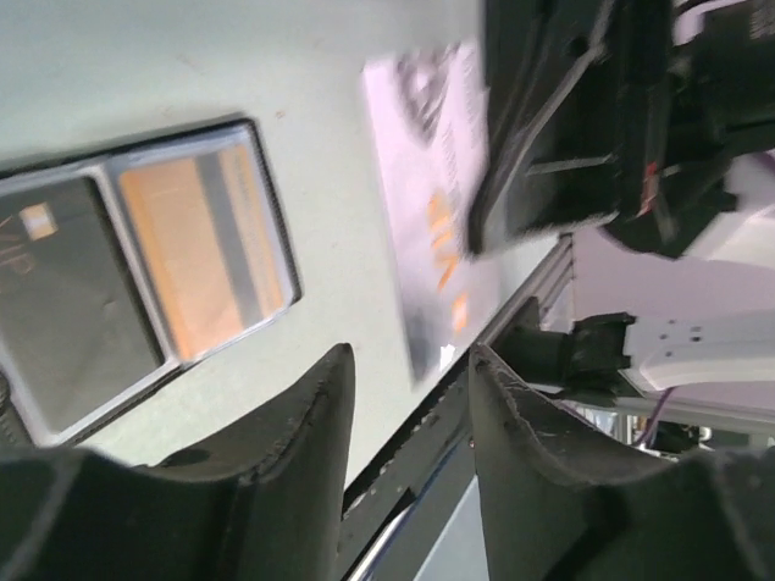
**Viewing the camera frame through a mirror by mistake, on which side of the gripper would the tan-orange card at (206, 256) seem to be, right or left?**
Right

**Suppose a gust pushed the tan-orange card at (206, 256) rightward in the camera's view. Would that bring it nearer to the grey card at (54, 302) side to side?**
No

**Turned upside down, would this picture show the grey card at (54, 302) on the gripper's left?**
No

